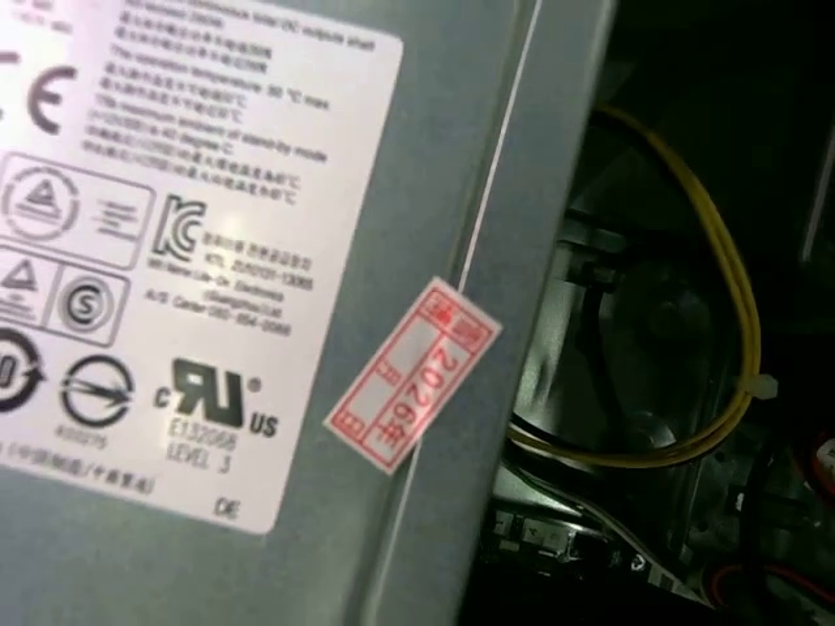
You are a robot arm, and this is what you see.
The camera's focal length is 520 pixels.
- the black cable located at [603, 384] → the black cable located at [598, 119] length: 11.3 centimeters
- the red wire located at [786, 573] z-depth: 14.0 centimeters
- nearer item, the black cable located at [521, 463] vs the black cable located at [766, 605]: the black cable located at [766, 605]
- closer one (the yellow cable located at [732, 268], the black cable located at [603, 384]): the yellow cable
